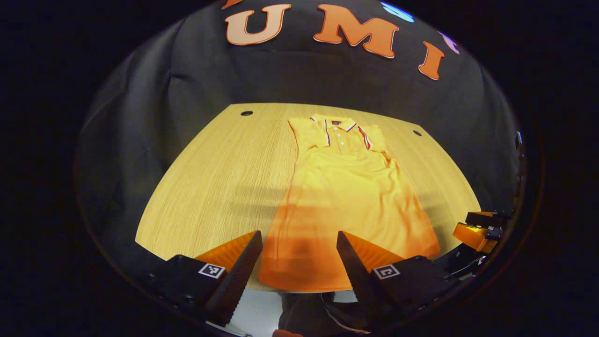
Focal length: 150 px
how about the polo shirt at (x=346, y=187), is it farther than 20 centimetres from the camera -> Yes
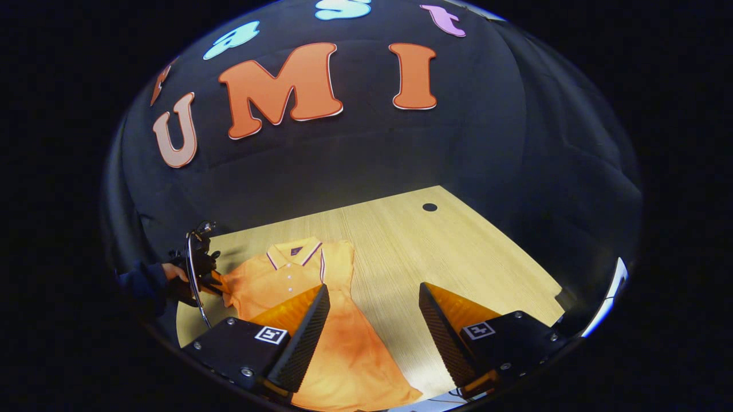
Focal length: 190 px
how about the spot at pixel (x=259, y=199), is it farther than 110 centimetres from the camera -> No
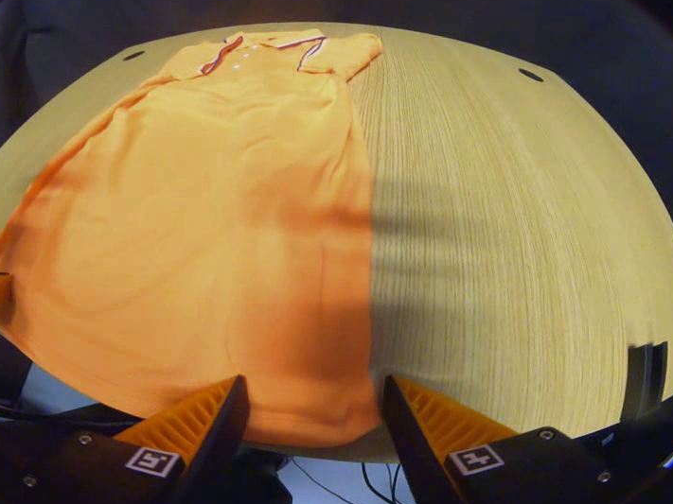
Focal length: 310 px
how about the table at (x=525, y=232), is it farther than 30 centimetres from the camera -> No
